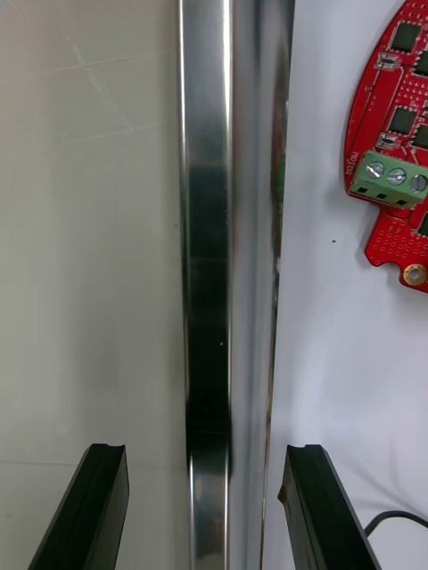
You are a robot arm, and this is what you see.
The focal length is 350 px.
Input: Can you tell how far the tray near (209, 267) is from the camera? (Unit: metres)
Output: 0.075m
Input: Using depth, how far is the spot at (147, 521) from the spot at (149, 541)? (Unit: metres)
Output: 0.010m
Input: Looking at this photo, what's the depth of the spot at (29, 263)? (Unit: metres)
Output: 0.113m
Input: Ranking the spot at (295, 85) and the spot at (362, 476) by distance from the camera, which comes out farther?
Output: the spot at (362, 476)
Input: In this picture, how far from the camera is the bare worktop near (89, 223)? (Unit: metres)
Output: 0.107m
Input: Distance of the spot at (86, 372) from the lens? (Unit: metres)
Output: 0.121m
